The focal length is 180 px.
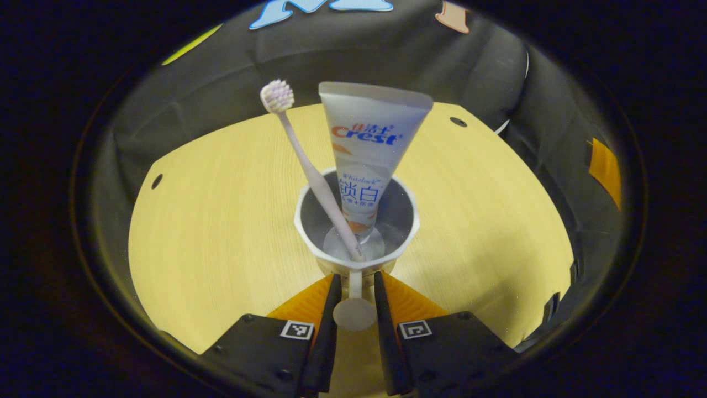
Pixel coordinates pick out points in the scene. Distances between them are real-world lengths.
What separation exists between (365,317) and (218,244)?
234mm

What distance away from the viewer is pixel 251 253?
190mm

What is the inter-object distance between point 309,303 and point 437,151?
13.29 inches

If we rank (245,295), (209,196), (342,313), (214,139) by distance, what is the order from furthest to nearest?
(214,139) → (209,196) → (245,295) → (342,313)

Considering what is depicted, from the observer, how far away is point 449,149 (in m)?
0.309

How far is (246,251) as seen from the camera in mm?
191

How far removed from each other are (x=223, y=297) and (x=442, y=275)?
28.7 centimetres

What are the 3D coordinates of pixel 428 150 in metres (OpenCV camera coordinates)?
(0.140, -0.119, 0.302)

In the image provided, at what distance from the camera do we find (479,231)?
21.7cm

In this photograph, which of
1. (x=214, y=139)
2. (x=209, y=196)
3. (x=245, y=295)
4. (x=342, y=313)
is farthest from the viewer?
(x=214, y=139)

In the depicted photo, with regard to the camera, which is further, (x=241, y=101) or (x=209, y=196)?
(x=241, y=101)

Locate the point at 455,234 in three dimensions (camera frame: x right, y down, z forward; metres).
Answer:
(0.140, 0.046, 0.215)

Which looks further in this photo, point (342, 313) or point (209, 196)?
point (209, 196)

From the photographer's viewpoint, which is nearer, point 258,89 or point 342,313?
point 342,313

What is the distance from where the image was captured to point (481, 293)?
16.9cm

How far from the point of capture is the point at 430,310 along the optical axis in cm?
7.7

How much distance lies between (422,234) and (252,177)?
28.0cm

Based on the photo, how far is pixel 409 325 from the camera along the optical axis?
0.204 feet

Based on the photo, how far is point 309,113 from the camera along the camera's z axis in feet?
1.220

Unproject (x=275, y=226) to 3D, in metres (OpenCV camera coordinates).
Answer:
(-0.104, 0.031, 0.211)

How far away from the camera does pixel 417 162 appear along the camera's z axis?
283 millimetres

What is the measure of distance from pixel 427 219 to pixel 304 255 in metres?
0.167

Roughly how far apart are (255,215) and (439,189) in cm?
27.8
